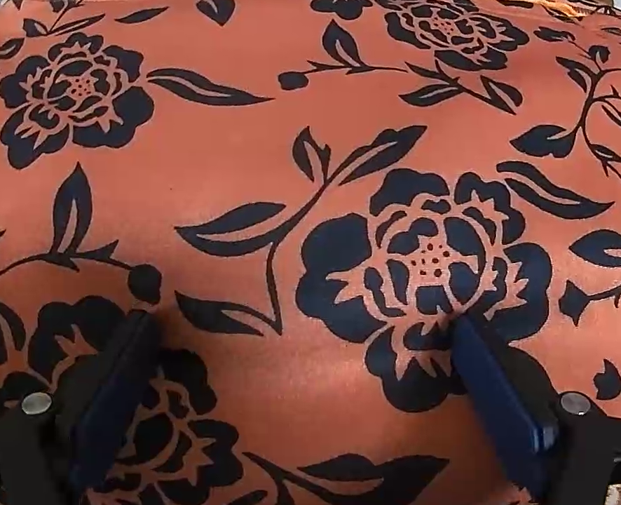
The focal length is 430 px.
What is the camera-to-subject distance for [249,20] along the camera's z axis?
0.551ft

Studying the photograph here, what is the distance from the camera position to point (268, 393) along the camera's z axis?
0.11 m

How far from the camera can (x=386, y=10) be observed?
0.579 ft

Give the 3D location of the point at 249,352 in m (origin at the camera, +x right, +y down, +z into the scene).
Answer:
(-0.016, 0.026, 0.111)

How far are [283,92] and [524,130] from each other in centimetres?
9.0

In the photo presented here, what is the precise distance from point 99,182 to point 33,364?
0.06m

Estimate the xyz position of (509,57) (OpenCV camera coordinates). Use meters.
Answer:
(0.089, -0.083, 0.161)

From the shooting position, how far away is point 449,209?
125 mm

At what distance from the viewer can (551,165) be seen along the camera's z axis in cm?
13.2

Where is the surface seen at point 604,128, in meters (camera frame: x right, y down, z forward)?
(0.121, -0.047, 0.142)

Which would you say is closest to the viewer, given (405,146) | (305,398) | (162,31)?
(305,398)

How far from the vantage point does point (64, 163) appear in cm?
13.1

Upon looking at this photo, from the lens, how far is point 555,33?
178 mm

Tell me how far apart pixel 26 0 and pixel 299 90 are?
0.17 meters

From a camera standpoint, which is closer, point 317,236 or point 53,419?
point 53,419

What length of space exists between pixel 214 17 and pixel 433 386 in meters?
0.17

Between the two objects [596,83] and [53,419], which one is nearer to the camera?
[53,419]

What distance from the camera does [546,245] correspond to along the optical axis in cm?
12.0

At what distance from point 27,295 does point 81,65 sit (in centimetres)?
10.1

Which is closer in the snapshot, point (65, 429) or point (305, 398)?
point (65, 429)

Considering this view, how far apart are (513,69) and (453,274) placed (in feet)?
0.34

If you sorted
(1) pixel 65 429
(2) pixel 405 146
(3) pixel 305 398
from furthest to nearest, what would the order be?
(2) pixel 405 146
(3) pixel 305 398
(1) pixel 65 429

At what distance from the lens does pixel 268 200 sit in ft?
0.42
